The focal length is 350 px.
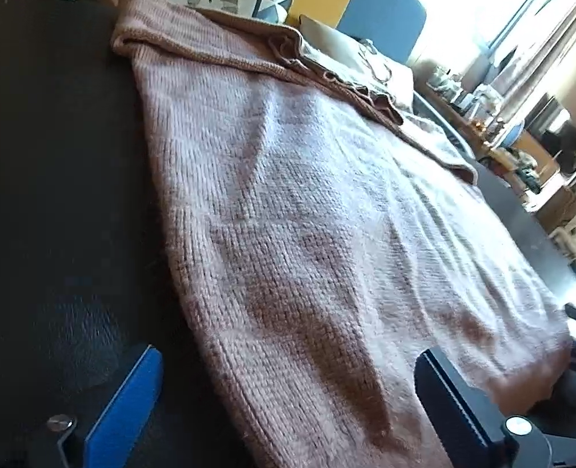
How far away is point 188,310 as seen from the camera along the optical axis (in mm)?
129

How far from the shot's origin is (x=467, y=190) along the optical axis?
47.5 centimetres

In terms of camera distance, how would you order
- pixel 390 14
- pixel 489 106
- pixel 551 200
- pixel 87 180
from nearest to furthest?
pixel 87 180 < pixel 390 14 < pixel 489 106 < pixel 551 200

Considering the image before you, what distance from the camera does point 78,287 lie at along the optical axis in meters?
0.137

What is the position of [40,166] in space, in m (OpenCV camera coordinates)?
(-0.145, -0.043, 0.167)

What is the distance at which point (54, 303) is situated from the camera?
126mm

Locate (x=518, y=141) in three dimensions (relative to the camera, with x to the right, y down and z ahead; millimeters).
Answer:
(1640, -687, 2055)

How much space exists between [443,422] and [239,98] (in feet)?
0.909

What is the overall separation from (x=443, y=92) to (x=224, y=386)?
1.763 m

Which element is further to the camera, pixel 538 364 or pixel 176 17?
pixel 176 17

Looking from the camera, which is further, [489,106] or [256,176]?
[489,106]

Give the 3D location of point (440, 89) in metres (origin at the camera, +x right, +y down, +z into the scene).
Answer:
(0.744, -0.720, 1.508)

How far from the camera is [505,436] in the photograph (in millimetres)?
62

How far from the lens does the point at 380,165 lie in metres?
0.323

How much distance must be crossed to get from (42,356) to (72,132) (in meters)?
0.153

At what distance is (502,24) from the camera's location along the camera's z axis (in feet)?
4.867

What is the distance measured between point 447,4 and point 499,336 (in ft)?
5.454

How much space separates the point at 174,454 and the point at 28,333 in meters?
0.078

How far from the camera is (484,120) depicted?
150.6 centimetres

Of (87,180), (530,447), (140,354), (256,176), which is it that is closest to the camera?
(530,447)

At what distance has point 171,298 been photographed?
0.160 metres

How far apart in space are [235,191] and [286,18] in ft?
2.858
